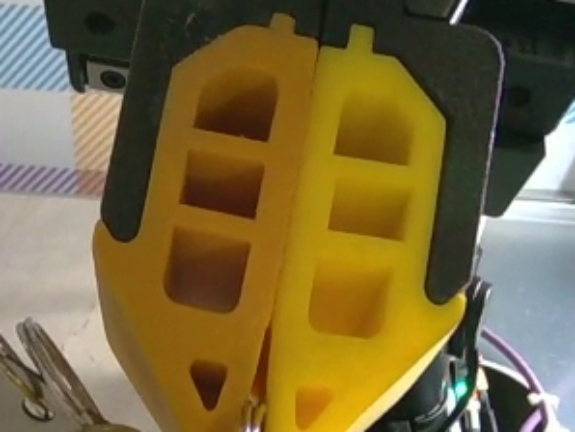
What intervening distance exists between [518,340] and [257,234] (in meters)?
0.525

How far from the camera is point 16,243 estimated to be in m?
0.653

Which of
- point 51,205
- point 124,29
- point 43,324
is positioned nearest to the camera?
point 124,29

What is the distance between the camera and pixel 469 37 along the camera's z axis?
0.110 m

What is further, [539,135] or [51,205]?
[51,205]

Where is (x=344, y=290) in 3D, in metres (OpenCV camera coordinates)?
(0.008, 0.010, 0.104)

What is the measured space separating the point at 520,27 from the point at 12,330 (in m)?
0.498

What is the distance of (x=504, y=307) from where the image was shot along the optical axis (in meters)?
0.619

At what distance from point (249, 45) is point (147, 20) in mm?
15

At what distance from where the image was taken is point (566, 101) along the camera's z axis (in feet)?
0.473

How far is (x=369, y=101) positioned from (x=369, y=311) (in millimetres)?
29

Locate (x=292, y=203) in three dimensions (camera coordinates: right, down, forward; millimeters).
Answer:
(0, -2, 102)

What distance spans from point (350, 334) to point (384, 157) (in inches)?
1.02

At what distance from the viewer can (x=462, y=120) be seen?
10.7cm

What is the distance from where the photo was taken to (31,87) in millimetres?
760

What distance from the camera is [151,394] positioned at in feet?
0.328

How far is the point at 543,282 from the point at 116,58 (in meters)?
0.573

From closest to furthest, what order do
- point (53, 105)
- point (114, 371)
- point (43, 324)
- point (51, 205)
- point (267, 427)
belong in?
point (267, 427)
point (114, 371)
point (43, 324)
point (51, 205)
point (53, 105)

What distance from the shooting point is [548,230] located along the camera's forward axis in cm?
72.8

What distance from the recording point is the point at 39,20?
723mm

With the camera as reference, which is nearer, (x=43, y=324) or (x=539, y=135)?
(x=539, y=135)

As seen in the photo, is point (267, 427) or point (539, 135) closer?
point (267, 427)

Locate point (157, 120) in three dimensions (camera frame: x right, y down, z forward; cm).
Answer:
(-1.8, -1.3, 10.3)
